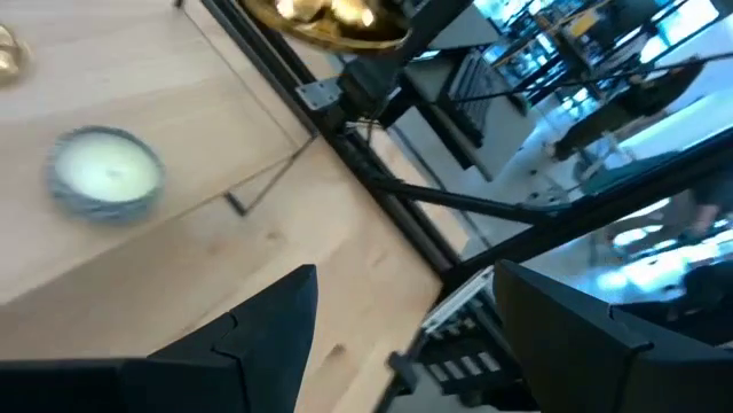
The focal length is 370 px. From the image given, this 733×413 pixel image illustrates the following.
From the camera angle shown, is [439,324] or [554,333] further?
[439,324]

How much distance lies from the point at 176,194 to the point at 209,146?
6.2 centimetres

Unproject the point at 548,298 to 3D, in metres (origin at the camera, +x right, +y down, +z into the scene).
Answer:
(0.038, 0.019, 0.079)

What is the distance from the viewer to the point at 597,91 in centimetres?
340.1

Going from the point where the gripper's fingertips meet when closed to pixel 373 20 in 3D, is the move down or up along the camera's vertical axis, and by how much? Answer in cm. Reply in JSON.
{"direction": "up", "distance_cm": 9.0}

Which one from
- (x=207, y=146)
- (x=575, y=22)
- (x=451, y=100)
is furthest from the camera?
(x=575, y=22)

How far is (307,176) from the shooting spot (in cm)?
61.1

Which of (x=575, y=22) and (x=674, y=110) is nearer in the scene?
(x=575, y=22)

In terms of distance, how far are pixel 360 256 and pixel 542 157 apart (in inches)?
146.23

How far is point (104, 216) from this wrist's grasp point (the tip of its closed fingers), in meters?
0.21

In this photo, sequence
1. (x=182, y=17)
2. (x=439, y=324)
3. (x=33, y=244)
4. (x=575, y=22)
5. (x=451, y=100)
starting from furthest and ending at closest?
(x=575, y=22), (x=451, y=100), (x=439, y=324), (x=182, y=17), (x=33, y=244)

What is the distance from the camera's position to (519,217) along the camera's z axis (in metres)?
0.58

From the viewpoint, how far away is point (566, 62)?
318.6 centimetres

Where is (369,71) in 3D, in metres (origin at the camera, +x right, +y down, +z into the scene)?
(0.000, -0.217, 0.581)

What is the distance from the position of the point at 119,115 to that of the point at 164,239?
0.17m

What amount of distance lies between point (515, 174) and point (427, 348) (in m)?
3.25

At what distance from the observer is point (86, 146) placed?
233mm

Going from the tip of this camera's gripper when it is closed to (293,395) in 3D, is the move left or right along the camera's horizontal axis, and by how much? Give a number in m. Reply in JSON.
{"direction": "left", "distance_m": 0.027}

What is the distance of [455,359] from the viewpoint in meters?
0.76

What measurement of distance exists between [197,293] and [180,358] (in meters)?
0.40

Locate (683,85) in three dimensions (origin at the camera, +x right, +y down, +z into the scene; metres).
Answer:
(2.761, -1.094, 3.225)

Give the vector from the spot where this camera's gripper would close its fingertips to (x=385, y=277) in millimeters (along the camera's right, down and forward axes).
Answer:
(16, 92, 505)

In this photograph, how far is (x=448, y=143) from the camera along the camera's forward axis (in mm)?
911

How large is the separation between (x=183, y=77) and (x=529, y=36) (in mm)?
3593

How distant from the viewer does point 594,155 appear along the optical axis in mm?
3605

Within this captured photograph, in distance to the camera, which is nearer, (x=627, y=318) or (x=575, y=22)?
(x=627, y=318)

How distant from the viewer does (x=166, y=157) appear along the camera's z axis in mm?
299
